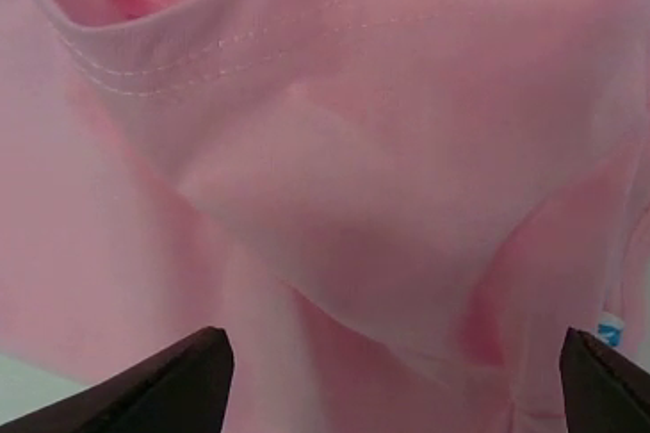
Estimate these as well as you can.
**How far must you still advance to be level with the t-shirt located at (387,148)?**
Looks like 5.0 centimeters.

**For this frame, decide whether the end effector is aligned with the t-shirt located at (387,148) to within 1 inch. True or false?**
True

